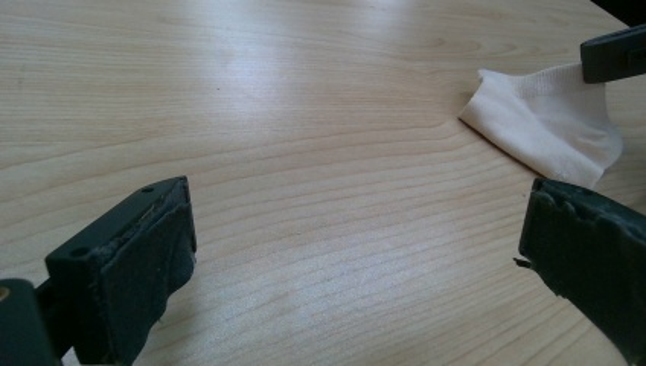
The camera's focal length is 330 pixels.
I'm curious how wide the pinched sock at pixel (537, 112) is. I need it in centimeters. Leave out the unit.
7.0
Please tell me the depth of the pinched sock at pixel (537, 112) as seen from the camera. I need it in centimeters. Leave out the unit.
21.4
